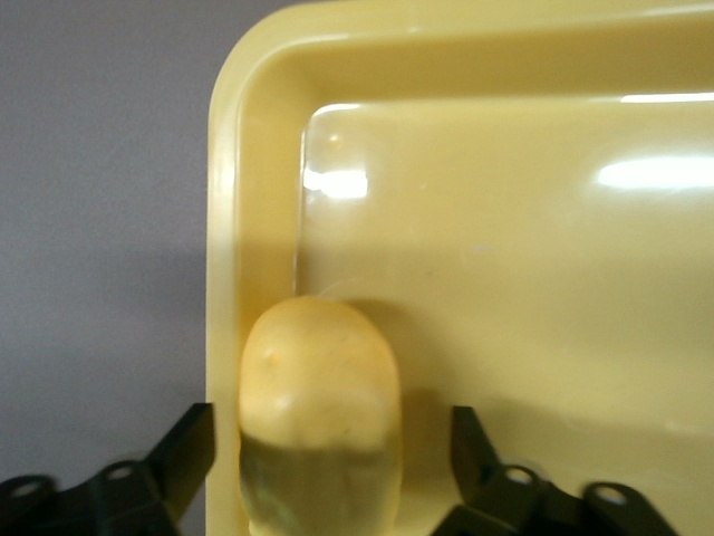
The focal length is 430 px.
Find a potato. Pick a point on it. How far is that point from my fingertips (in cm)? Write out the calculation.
Where the fingertips would meet: at (333, 436), depth ≈ 16.4 cm
Potato: at (318, 401), depth ≈ 14.7 cm
Forward = object depth − fingertip depth = 14.7 − 16.4 = -1.7 cm
Right of the fingertips ≈ -0.4 cm
Down from the fingertips ≈ -1.9 cm
Total distance = √(forward² + right² + down²) = √((-1.7)² + (-0.4)² + (-1.9)²) = 2.6 cm
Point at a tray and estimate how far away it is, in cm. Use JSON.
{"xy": [484, 172], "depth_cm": 16.3}
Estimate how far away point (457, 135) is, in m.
0.165
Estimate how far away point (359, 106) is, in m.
0.180
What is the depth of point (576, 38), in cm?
13.7
